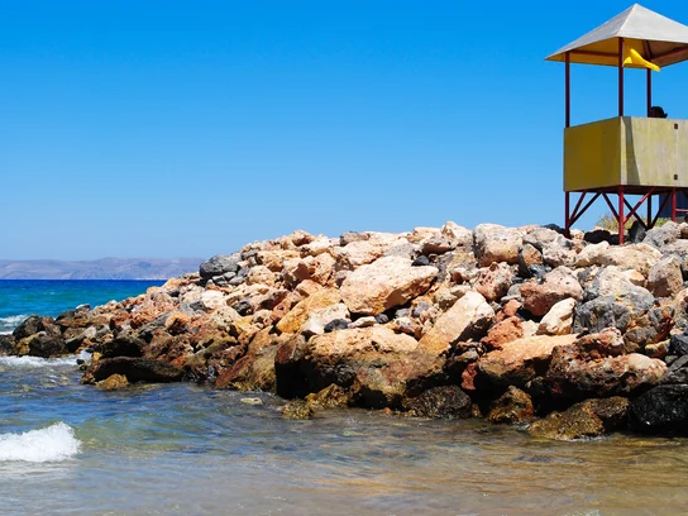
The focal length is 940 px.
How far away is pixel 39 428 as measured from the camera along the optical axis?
11.5 meters

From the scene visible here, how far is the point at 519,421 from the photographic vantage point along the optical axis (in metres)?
10.9

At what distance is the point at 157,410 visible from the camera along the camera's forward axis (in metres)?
12.7

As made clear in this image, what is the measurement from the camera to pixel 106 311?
23.6 meters

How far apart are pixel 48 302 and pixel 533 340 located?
52.5 m

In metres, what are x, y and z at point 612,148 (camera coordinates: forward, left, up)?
(16.15, -4.64, 1.89)

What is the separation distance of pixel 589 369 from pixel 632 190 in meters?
7.11

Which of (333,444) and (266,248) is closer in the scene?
(333,444)

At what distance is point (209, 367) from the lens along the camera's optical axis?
15.4 m

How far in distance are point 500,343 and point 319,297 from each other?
4.12m

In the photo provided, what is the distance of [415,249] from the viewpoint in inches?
675

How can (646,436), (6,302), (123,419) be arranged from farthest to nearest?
1. (6,302)
2. (123,419)
3. (646,436)

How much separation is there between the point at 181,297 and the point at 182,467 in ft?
39.6

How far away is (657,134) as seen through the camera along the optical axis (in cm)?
1626

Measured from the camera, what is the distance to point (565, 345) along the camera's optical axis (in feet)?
36.0

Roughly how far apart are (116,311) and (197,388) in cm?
897

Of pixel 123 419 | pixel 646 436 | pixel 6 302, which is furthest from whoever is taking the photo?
pixel 6 302

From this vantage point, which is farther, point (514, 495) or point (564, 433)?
point (564, 433)

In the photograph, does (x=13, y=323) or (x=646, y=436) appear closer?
(x=646, y=436)

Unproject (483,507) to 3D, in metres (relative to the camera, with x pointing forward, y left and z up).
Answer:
(7.50, -1.12, -2.00)

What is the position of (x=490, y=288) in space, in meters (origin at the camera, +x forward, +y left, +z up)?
(13.35, -2.08, -0.44)

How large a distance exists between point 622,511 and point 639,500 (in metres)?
0.39

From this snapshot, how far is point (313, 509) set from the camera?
750 centimetres
